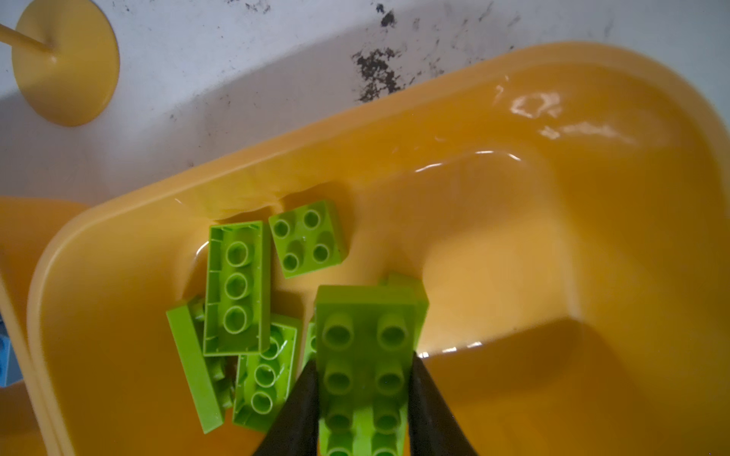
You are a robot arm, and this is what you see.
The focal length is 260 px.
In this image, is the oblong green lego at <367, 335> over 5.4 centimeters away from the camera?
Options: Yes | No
Yes

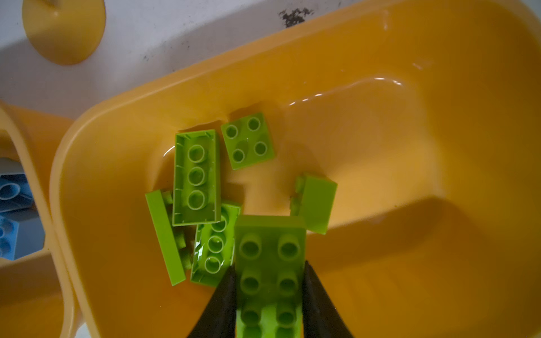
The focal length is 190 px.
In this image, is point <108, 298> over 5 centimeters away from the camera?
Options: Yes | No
Yes

